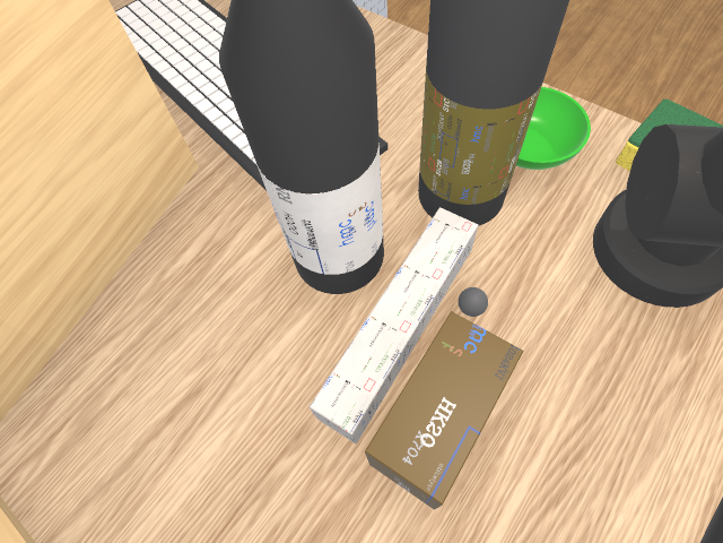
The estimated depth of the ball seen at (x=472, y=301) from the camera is 42 cm.
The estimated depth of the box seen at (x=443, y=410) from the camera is 33 cm.
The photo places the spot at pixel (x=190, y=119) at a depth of 58 cm.
